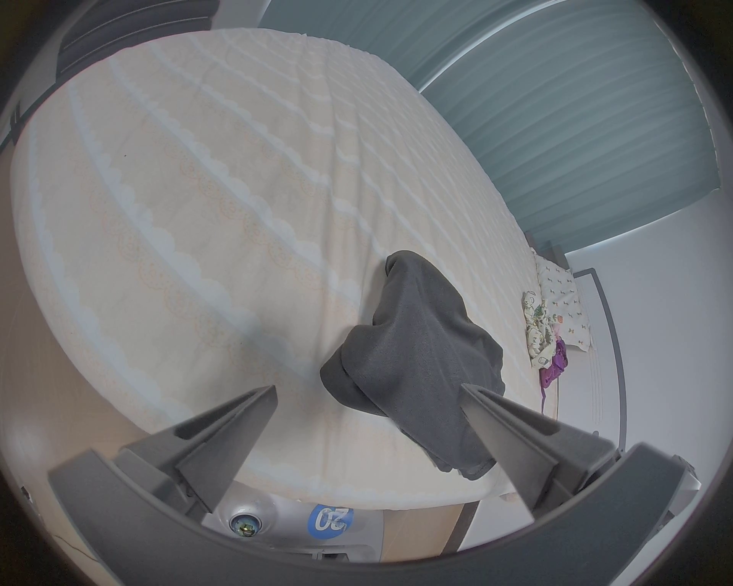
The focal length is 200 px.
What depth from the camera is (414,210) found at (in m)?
0.288

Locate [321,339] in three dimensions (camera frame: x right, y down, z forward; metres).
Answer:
(-0.034, 0.036, 0.151)

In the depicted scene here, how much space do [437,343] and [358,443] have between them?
0.370 ft

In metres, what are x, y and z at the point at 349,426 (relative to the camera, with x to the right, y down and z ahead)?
(-0.013, 0.109, 0.143)

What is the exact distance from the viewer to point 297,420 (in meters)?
0.123

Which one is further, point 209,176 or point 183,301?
point 209,176

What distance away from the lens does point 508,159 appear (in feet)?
3.469

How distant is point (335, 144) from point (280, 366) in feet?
0.859

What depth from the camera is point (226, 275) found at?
0.397 ft

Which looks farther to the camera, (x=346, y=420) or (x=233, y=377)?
(x=346, y=420)

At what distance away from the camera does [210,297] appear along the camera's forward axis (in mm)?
112

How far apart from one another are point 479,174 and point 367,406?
3.607 feet

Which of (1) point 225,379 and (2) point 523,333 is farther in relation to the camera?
(2) point 523,333

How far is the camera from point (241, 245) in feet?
0.432

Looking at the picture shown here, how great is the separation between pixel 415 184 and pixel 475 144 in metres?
1.356

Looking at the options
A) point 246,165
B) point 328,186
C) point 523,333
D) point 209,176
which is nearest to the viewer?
point 209,176

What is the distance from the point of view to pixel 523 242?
1047 mm

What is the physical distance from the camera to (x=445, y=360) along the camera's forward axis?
0.176m

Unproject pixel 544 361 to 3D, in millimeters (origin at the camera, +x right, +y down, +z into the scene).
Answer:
(569, 217, 478)

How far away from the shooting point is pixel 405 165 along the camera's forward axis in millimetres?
321

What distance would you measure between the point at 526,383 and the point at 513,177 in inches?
57.50

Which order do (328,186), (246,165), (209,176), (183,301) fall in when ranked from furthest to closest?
(328,186)
(246,165)
(209,176)
(183,301)

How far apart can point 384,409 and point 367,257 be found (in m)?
0.141
